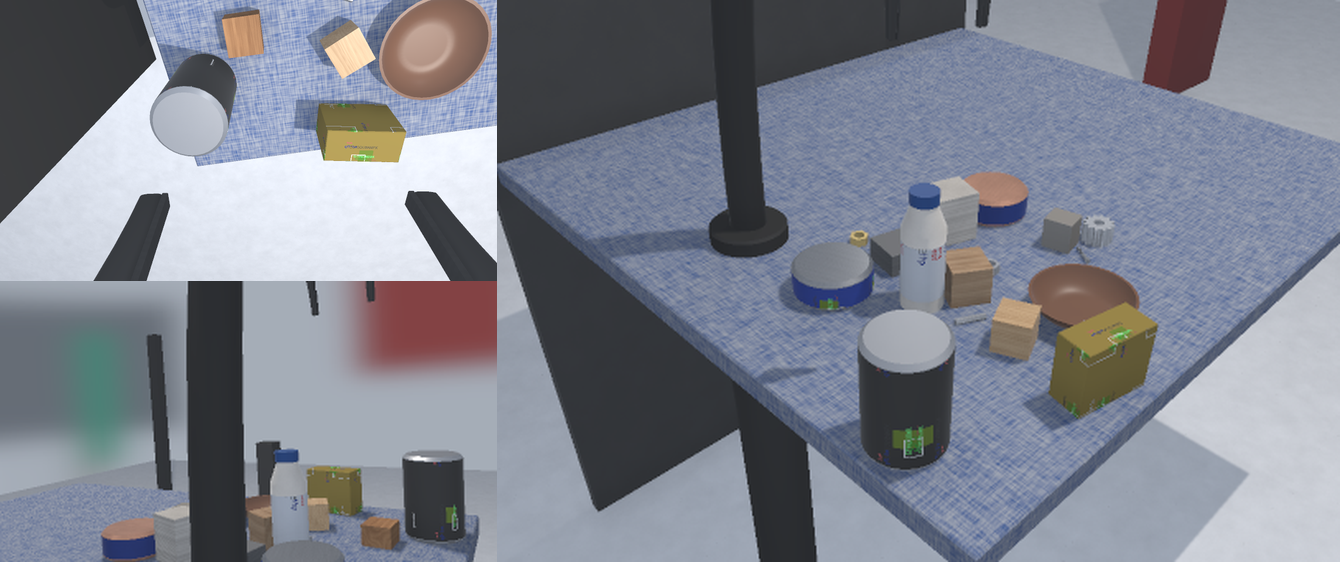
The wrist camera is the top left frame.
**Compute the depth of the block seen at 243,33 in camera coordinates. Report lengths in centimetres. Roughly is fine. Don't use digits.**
Thirty-five centimetres

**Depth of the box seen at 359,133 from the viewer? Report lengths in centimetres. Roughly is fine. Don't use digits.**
Thirty-five centimetres

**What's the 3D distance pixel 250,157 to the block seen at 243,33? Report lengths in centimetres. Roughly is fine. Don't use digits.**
Seventeen centimetres

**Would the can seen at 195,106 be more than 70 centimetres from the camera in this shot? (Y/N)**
N

